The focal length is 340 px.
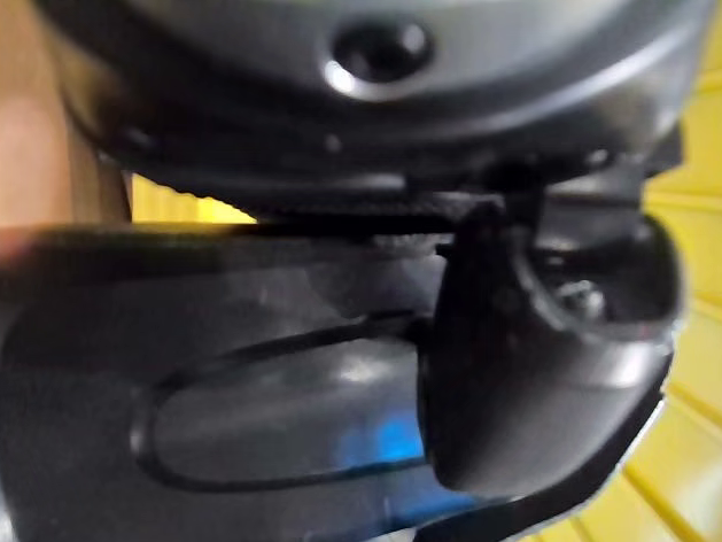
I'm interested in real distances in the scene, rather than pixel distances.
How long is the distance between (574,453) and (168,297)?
8.6 centimetres

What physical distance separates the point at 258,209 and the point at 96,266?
0.033 m

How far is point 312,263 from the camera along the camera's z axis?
7.7 cm

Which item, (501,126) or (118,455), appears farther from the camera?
(118,455)

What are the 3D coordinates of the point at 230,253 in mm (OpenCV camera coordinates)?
(-27, -4, 72)

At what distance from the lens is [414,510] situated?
0.346 ft

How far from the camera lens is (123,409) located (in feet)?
0.244

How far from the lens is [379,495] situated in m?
0.100

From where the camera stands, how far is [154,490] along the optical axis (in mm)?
80

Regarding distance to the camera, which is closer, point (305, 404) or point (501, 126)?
point (501, 126)

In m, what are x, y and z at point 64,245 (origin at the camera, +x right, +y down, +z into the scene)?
(-0.055, -0.005, 0.066)

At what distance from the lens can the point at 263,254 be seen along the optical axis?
0.243 ft

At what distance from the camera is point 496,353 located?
59 millimetres

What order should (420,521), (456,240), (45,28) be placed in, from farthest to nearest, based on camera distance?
(420,521) > (456,240) > (45,28)

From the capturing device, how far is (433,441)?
8.2 cm

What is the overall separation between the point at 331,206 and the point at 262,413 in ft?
0.177

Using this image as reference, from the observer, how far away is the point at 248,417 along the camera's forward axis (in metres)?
0.083

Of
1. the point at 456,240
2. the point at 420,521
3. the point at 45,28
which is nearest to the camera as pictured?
the point at 45,28

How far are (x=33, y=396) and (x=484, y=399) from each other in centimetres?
9.0

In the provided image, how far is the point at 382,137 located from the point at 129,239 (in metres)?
0.053

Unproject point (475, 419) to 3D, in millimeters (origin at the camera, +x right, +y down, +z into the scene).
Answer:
(24, 31, 69)

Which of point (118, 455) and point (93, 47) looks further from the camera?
point (118, 455)

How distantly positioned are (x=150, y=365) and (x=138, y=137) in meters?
0.046
